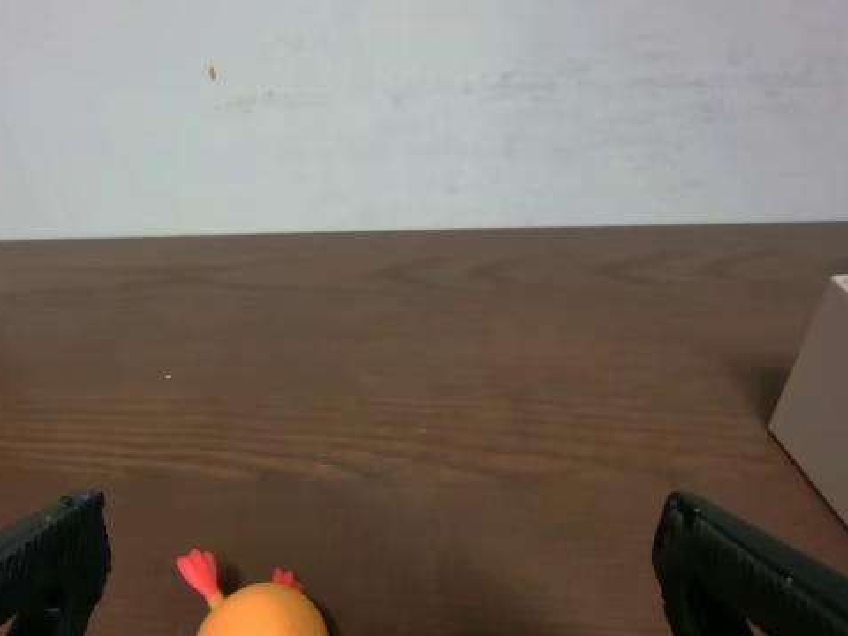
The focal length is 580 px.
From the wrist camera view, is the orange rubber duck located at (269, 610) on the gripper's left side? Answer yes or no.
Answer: yes
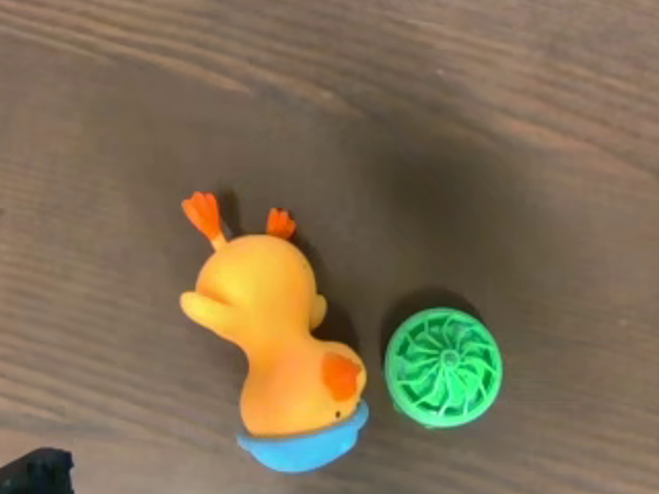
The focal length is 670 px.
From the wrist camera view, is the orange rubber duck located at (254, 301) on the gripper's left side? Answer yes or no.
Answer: yes
